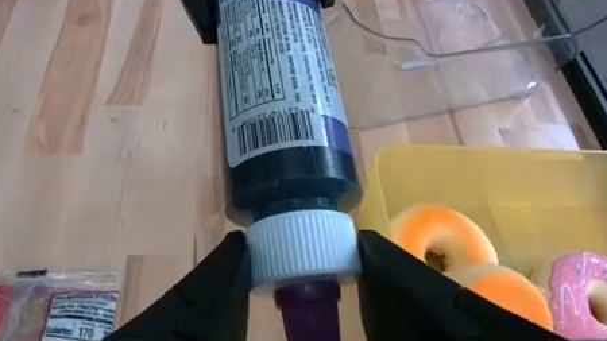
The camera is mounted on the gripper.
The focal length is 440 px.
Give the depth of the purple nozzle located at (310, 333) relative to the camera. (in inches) 3.6 in
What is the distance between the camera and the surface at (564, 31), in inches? 18.8 in
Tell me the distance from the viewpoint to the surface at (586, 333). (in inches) 11.1 in
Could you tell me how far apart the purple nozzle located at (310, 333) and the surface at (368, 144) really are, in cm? 29.2 cm
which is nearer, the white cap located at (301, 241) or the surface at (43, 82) the white cap located at (301, 241)
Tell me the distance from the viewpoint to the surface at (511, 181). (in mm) 336 mm
